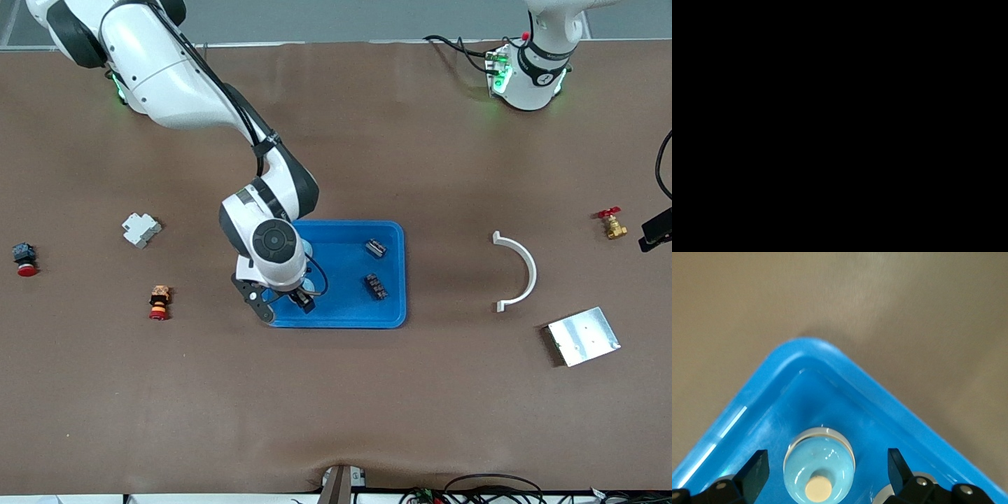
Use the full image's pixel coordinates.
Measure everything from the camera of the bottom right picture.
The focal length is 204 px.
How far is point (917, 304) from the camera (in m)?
0.186
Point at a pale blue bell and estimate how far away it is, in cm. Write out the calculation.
Position in the image: (820, 465)
Endpoints: (782, 465), (855, 465)
Apparent size = 855 - 782 = 73 px
True size ≈ 5.9 cm
Depth = focal length × true size / apparent size = 204 × 5.9 / 73 = 16.5 cm
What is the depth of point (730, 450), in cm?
17.6
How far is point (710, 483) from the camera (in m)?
0.183
